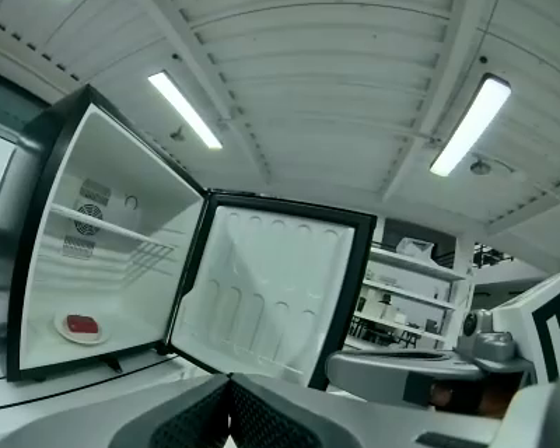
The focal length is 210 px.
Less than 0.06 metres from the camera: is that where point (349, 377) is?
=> no
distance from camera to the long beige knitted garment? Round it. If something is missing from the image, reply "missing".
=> missing
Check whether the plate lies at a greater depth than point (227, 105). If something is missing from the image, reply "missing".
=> no
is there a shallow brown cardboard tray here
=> no
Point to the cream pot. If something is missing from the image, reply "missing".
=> missing
